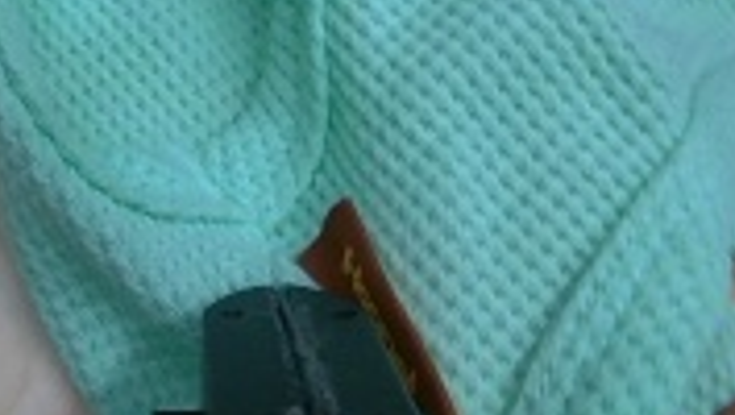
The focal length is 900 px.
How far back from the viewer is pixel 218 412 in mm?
76

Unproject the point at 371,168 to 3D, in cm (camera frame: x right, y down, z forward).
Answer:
(0.0, -0.4, 10.3)

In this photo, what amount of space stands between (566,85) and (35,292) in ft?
0.21

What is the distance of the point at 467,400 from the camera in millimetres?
95

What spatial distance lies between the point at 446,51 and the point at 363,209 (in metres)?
0.02

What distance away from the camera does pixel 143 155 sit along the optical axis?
10.1 centimetres

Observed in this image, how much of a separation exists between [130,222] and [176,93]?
0.02m

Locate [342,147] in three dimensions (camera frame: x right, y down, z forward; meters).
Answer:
(-0.003, -0.007, 0.104)

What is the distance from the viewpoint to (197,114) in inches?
4.18

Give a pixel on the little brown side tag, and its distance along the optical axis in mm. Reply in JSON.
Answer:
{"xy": [375, 309], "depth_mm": 97}

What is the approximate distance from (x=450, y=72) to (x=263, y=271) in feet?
0.10

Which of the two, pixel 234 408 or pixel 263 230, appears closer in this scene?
pixel 234 408

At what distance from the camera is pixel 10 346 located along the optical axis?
0.352 ft

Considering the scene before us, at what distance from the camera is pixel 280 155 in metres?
0.10

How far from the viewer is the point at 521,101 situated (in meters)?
0.10

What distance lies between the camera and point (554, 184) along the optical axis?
10.1cm

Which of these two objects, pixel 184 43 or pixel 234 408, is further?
pixel 184 43

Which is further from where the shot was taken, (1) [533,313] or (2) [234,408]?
(1) [533,313]
